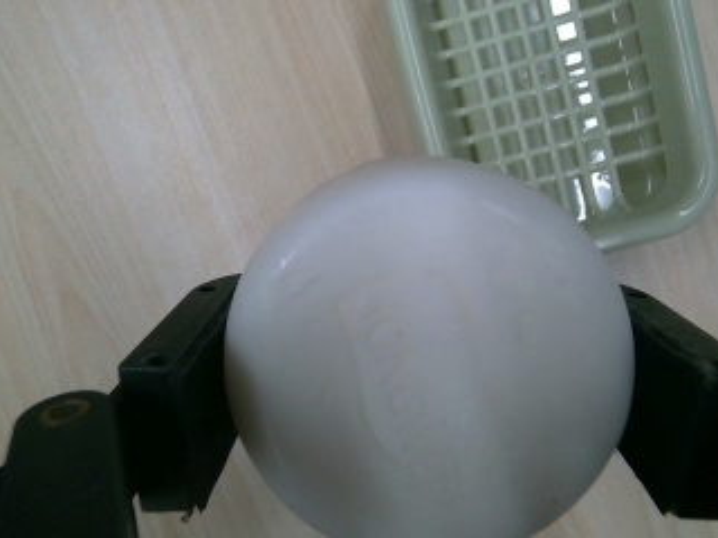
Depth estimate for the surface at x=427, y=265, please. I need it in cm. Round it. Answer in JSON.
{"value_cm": 7}
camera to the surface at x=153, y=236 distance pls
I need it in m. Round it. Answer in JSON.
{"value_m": 0.19}
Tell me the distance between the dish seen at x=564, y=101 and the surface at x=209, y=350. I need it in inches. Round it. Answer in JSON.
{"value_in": 6}
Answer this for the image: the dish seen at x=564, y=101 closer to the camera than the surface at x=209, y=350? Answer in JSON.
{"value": false}
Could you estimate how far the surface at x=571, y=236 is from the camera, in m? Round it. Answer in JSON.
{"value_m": 0.07}
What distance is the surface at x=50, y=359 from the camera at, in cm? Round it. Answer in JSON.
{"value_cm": 20}
